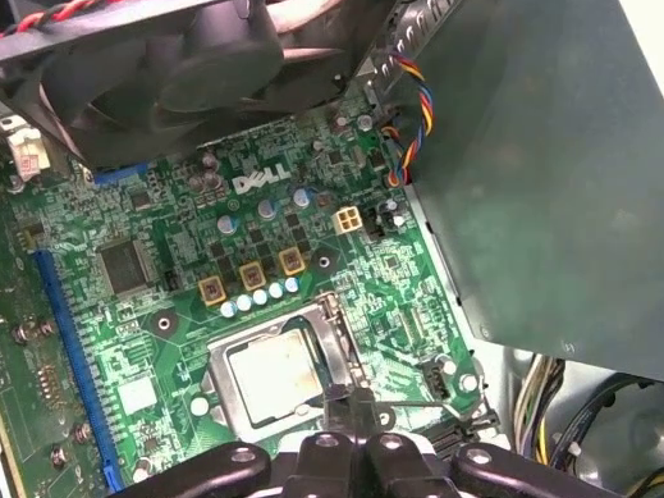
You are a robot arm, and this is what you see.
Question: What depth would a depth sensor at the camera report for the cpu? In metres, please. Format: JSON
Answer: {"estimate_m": 0.217}

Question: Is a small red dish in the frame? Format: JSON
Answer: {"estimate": false}

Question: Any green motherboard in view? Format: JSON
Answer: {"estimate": true}

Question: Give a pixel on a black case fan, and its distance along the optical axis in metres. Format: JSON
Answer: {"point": [186, 32], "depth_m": 0.121}

